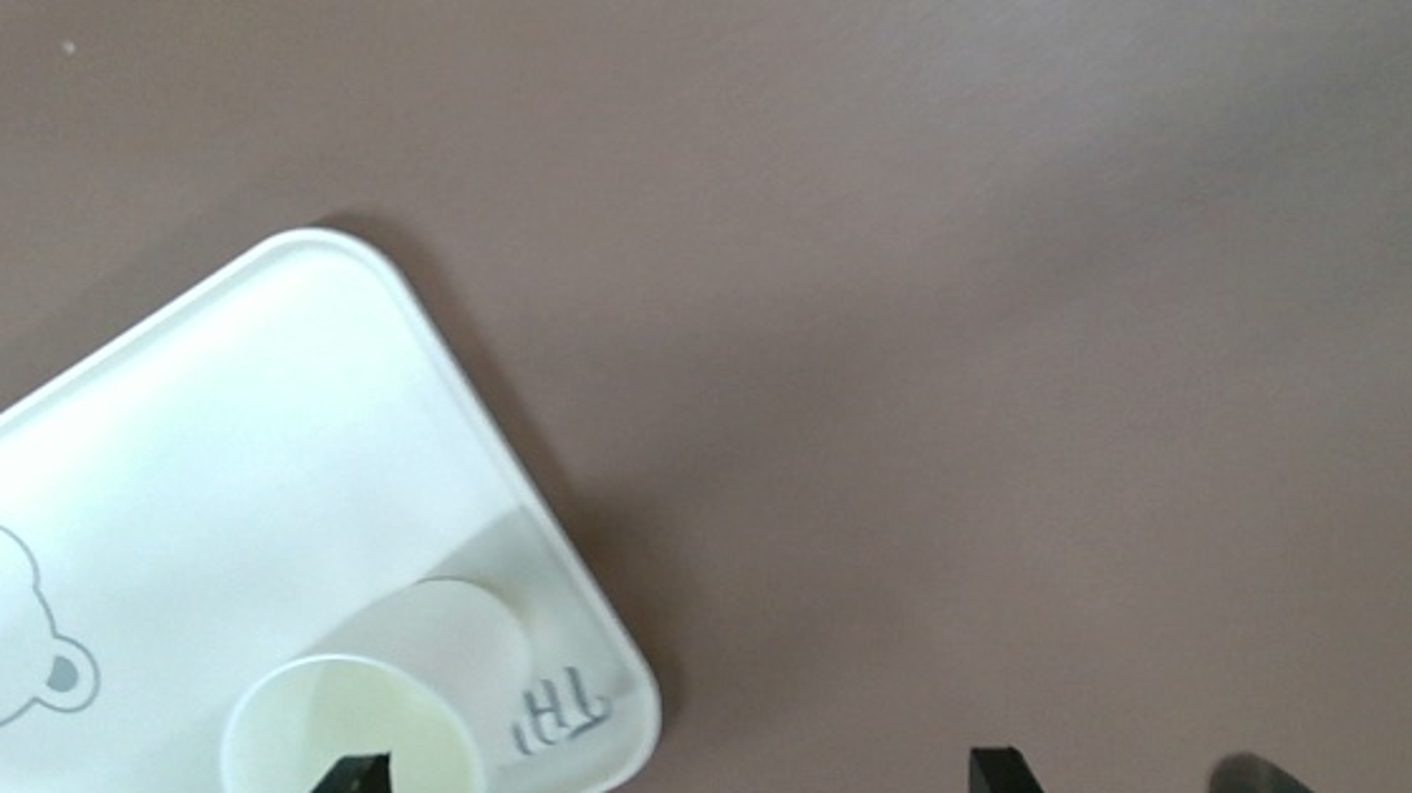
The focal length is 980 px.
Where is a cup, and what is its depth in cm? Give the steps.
Position in the image: (418, 678)
Endpoints: (254, 685), (488, 756)
Size in the image = sqrt((488 - 254)^2 + (756 - 685)^2) = 245 px
Physical size: about 6.6 cm
Depth = focal length * physical size / size in the image = 980 * 6.6 / 245 = 26.4 cm
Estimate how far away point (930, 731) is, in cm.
34.3
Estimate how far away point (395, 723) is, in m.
0.270
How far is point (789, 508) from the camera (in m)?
0.331
